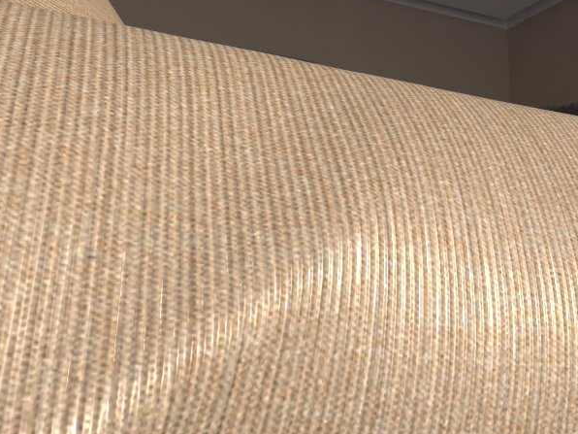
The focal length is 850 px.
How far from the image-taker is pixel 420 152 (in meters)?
0.29

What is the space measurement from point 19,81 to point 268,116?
0.08 metres

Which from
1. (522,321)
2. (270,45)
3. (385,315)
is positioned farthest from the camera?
(270,45)

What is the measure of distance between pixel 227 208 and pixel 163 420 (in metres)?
0.07

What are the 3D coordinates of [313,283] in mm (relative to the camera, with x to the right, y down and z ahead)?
(7, 18, 240)

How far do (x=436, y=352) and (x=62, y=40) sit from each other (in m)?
0.15

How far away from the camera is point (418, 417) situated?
0.25 m

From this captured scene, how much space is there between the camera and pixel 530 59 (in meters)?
4.36

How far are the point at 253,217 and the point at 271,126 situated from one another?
0.05 meters

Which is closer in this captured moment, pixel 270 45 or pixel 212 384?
pixel 212 384

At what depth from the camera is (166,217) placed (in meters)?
0.24

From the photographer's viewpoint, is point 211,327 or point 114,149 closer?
point 211,327

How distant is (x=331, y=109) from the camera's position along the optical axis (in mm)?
306

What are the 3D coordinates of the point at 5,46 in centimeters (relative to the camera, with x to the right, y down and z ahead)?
(-8, -5, 27)

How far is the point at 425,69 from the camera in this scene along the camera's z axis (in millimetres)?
4321

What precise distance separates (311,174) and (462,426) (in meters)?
0.09

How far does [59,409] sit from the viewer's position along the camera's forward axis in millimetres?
204

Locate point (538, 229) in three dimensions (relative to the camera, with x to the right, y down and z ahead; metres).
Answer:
(0.09, 0.00, 0.29)

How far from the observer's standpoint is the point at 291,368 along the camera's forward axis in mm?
233

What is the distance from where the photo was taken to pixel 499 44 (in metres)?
4.52

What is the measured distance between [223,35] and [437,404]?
3861 mm

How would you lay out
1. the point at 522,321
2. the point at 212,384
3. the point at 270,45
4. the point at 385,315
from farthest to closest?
the point at 270,45 > the point at 522,321 > the point at 385,315 > the point at 212,384
